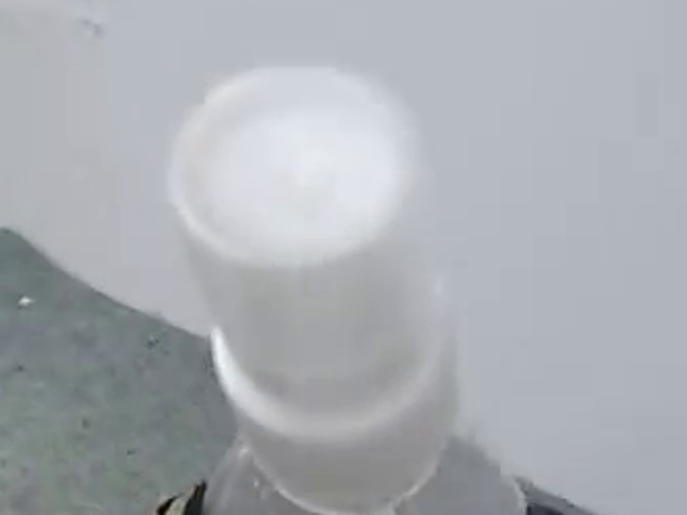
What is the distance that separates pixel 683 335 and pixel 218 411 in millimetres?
266

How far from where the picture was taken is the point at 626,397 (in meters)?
0.456

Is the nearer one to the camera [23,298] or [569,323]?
[569,323]

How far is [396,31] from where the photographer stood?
1.641 ft

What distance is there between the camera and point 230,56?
22.68 inches

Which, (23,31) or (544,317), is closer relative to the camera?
(544,317)

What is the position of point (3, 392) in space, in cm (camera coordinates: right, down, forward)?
(-19.6, 7.9, 54.2)

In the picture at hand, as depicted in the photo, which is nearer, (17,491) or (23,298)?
(17,491)

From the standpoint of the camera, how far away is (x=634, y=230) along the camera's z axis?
1.434ft

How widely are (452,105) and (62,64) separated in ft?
1.040

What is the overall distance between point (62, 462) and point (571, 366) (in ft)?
0.881

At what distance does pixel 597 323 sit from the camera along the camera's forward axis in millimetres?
458

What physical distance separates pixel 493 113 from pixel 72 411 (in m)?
0.285

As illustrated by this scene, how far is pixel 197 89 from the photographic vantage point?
59.6 cm

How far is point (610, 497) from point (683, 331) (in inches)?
4.02

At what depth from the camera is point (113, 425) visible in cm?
51.7

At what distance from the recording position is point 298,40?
54.1 cm

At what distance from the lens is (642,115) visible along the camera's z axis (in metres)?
0.427

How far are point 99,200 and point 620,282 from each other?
383 mm

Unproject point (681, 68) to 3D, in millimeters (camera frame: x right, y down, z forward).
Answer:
(150, -83, 413)

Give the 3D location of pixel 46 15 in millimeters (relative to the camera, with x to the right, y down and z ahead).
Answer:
(-205, -167, 672)
